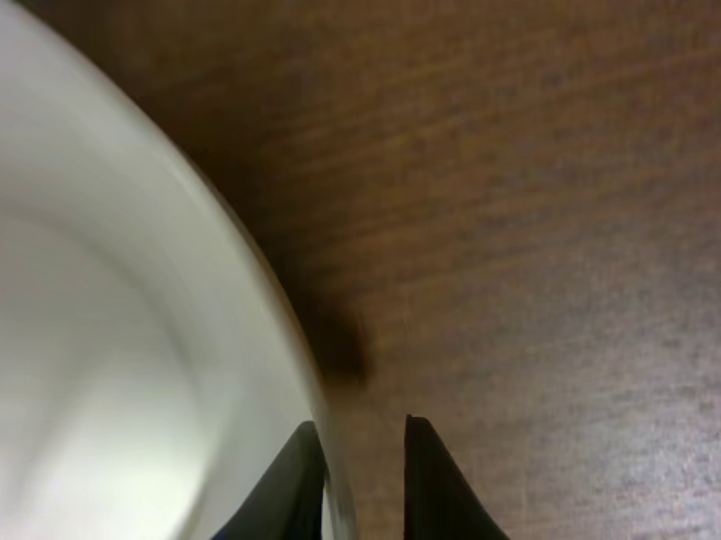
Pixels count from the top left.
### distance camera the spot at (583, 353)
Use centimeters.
10.8 cm

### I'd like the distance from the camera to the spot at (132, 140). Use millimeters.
106 mm

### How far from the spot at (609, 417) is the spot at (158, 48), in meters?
0.130 m

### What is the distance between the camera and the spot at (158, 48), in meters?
0.106 m

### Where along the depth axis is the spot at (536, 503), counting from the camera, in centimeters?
11.5 cm

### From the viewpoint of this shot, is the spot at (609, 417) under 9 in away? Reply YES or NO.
YES

